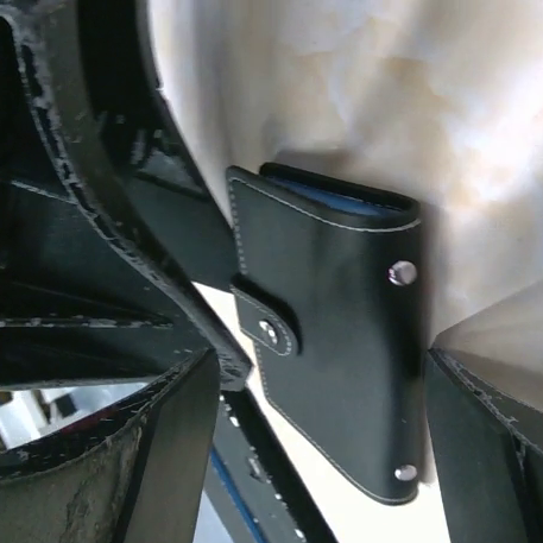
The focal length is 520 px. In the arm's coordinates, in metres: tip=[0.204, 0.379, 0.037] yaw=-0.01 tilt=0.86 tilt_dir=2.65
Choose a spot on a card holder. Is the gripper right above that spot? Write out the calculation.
Card holder: pixel (326, 288)
Going straight down, the gripper lands at: (349, 343)
Gap right in the picture: about -0.009 m
Gap up in the picture: about 0.016 m
Picture right, in the arm's axes = (cos(yaw), sin(yaw)) = (cos(-0.01), sin(-0.01)) = (1.000, -0.010)
Picture up, in the arm's axes = (-sin(yaw), cos(yaw)) = (0.010, 1.000)
Move = gap right * picture right + gap up * picture up = -0.009 * (1.000, -0.010) + 0.016 * (0.010, 1.000) = (-0.009, 0.016) m
Target = tip + move = (0.204, 0.379) + (-0.009, 0.016) = (0.195, 0.395) m
Distance to move = sqrt((-0.009)^2 + 0.016^2) = 0.018 m
Lined up (within 0.02 m)? 0.018 < 0.02, so yes
